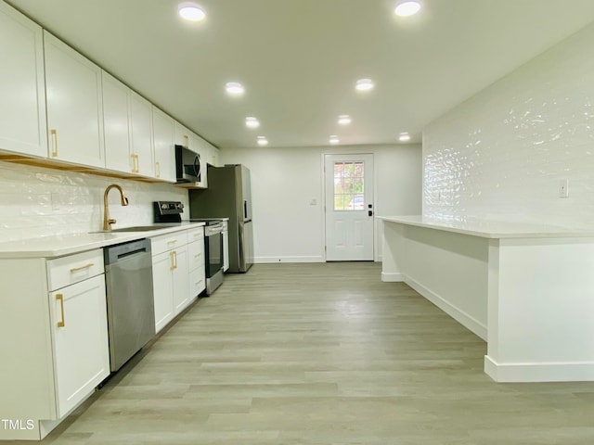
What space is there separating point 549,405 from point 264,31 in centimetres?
268

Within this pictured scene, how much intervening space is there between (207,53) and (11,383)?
86.2 inches

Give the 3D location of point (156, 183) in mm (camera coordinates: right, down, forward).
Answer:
(-1691, -474, 3621)

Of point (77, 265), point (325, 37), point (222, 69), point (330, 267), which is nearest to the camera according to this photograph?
point (77, 265)

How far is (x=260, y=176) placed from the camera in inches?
224

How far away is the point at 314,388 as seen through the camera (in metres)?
1.79

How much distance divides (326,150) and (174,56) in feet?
12.5

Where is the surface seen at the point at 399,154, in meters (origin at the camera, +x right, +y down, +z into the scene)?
(1.93, -1.29, 5.67)

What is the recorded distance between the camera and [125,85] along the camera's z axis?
2600mm

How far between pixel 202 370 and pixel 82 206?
1.61 meters

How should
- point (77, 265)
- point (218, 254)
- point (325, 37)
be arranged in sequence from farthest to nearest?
point (218, 254)
point (325, 37)
point (77, 265)

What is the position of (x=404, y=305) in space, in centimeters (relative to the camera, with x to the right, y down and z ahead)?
(115, 89, 322)

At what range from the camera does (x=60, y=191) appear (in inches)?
86.8

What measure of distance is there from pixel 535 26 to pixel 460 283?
1.97m

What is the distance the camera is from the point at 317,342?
7.84 ft

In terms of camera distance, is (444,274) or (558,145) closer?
(558,145)

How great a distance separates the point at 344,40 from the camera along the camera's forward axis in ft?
6.53

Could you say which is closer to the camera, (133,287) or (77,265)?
(77,265)

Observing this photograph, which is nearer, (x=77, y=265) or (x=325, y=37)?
(x=77, y=265)

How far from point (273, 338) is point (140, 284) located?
111 cm

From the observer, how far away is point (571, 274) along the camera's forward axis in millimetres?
1772

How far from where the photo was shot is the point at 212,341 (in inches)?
97.1

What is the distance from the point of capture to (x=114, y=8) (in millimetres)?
1643
